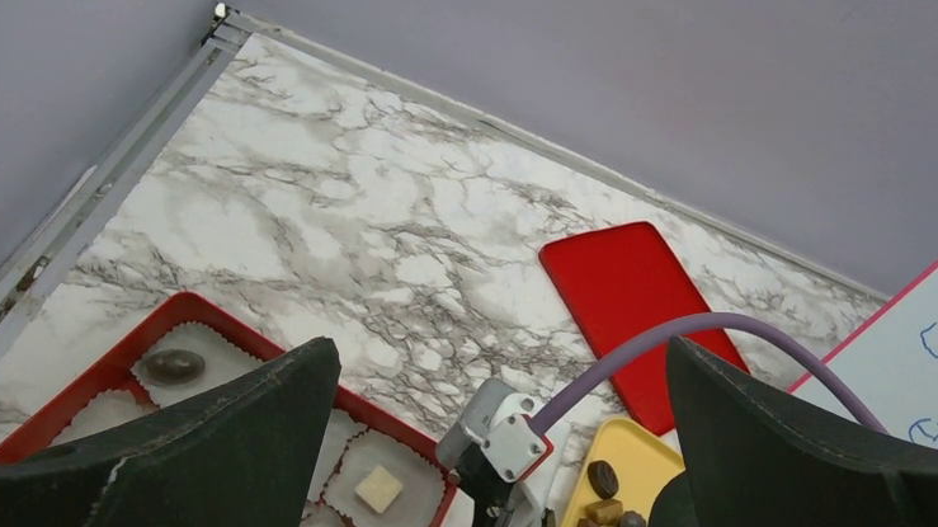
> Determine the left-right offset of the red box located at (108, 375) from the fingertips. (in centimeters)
Left 27.6cm.
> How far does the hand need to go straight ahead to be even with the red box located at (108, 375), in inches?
4.3in.
